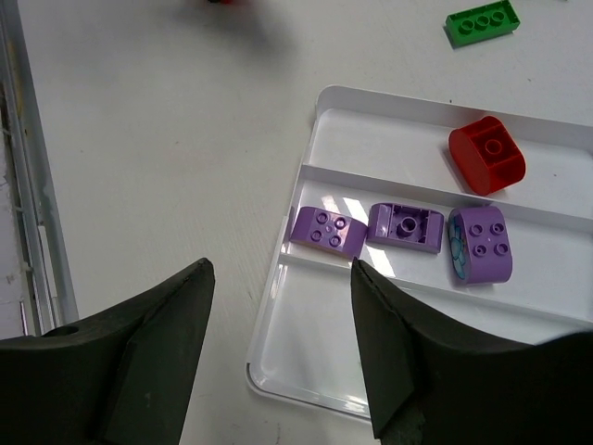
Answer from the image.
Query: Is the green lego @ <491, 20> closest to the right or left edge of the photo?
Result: right
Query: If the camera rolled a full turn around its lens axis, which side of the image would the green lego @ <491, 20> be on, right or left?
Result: right
